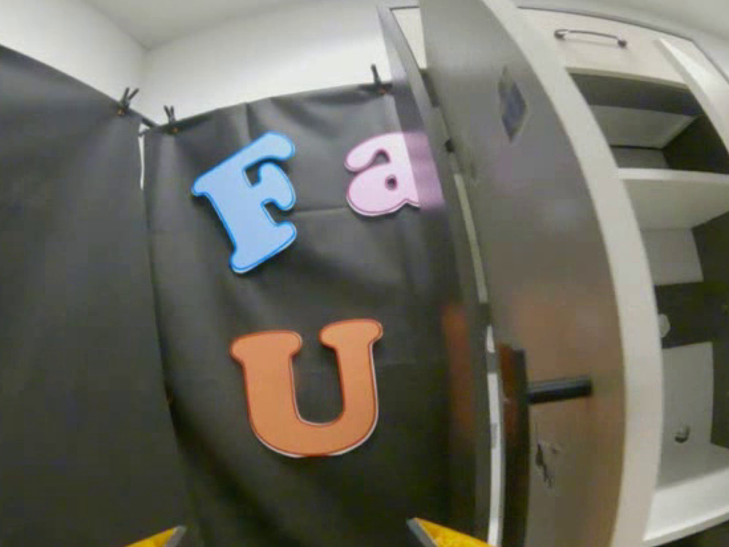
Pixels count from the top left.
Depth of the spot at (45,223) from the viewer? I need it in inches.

22.3 in.

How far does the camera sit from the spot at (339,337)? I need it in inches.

34.6 in.

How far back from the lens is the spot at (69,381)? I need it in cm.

54.5 cm.

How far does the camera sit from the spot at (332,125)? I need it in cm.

97.3 cm.

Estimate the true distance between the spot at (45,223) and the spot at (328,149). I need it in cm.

63.0 cm.

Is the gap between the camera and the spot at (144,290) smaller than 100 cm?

Yes.

